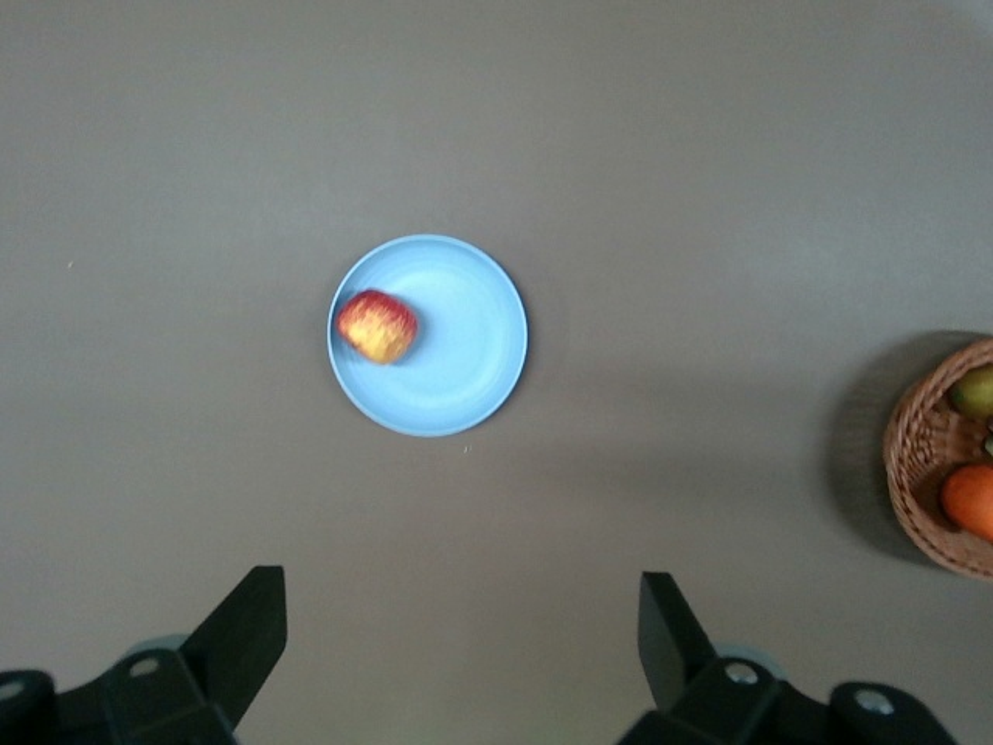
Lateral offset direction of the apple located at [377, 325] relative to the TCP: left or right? Left
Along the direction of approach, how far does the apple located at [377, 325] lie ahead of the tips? 39.5 centimetres
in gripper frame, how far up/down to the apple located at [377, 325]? Up 7.7 centimetres
